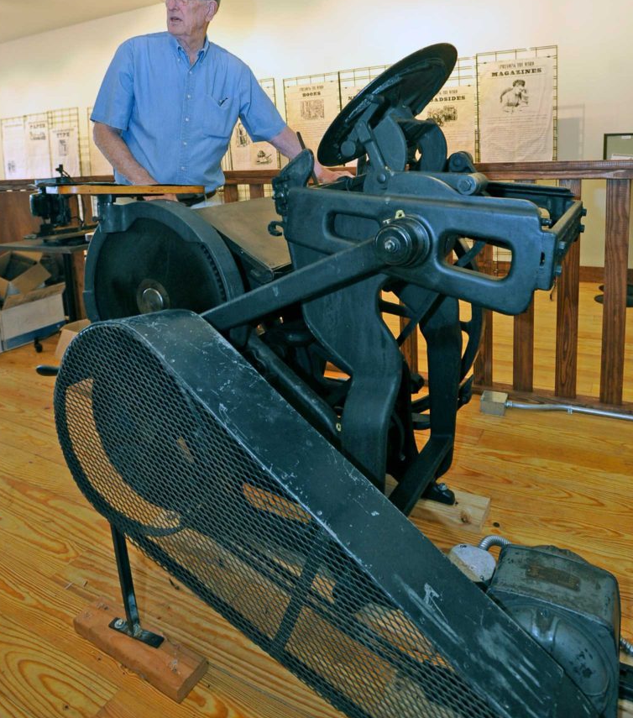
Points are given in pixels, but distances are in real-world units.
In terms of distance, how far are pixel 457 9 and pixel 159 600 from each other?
544 cm

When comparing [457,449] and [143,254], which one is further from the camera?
[457,449]

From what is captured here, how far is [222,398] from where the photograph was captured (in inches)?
38.9

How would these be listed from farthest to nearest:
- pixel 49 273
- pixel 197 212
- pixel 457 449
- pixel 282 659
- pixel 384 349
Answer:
1. pixel 49 273
2. pixel 457 449
3. pixel 197 212
4. pixel 384 349
5. pixel 282 659

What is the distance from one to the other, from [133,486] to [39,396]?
207cm

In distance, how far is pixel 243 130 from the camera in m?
6.53

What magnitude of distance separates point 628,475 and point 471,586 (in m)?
1.37

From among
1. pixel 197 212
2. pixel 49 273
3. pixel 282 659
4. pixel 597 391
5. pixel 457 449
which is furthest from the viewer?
pixel 49 273

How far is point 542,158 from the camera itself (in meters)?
5.22

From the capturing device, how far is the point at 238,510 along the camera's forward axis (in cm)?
101

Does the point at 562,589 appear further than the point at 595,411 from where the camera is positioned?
No

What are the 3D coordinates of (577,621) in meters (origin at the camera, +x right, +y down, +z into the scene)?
(0.41, 0.41, 0.99)

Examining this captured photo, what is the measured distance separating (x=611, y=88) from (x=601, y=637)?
16.7 feet

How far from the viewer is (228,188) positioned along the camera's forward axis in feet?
11.5

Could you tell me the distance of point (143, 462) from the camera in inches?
44.5

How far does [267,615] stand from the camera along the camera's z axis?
1050mm

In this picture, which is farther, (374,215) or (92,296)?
(92,296)

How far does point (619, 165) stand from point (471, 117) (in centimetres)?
334

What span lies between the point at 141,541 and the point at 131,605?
1.03 feet

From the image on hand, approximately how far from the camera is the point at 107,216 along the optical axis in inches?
58.0

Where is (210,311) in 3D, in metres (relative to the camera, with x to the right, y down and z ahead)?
(-0.20, -0.09, 1.24)

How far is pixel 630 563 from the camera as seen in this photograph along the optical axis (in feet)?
5.34

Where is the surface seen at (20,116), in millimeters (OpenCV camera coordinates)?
(-4171, -3422, 9370)
